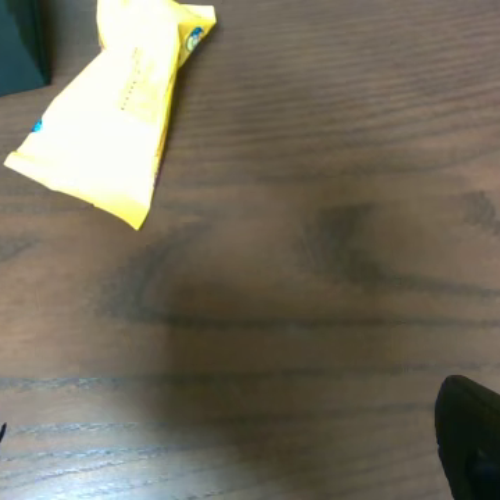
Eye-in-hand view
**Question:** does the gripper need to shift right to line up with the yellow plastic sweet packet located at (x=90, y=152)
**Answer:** nope

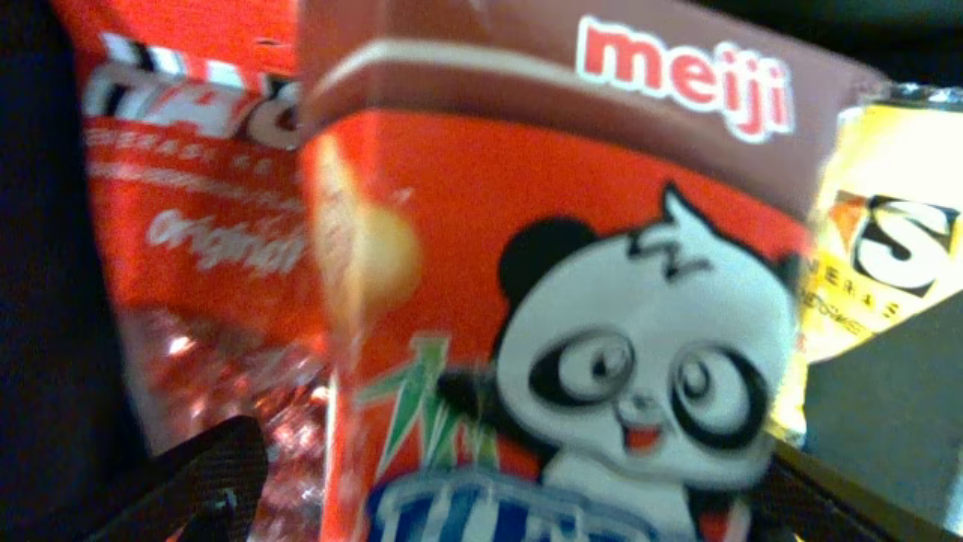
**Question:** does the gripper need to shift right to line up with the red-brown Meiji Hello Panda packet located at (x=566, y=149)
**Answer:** yep

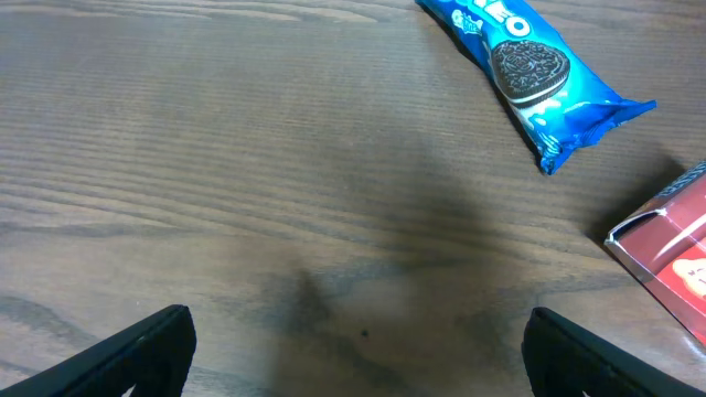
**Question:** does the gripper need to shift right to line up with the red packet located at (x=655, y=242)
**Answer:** yep

